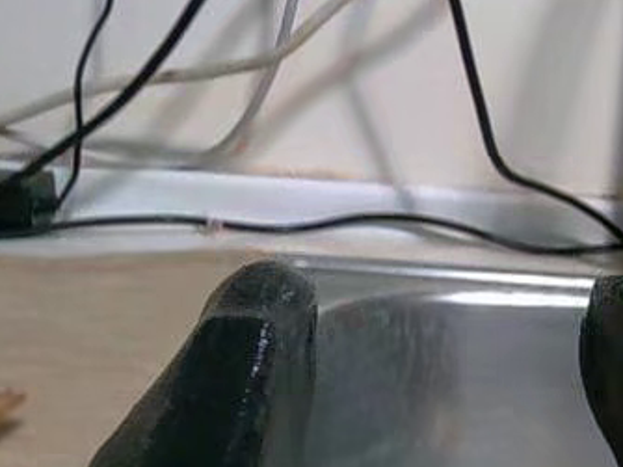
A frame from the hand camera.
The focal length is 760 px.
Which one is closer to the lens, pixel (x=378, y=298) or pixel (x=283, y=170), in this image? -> pixel (x=378, y=298)
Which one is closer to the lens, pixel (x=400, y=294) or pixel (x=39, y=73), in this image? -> pixel (x=400, y=294)
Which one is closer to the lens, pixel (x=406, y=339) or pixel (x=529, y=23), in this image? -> pixel (x=406, y=339)
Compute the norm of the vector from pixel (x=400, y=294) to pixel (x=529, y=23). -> 20.8 cm
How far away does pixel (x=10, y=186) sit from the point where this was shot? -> 46.2 cm
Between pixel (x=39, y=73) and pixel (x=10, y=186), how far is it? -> 8.7 cm
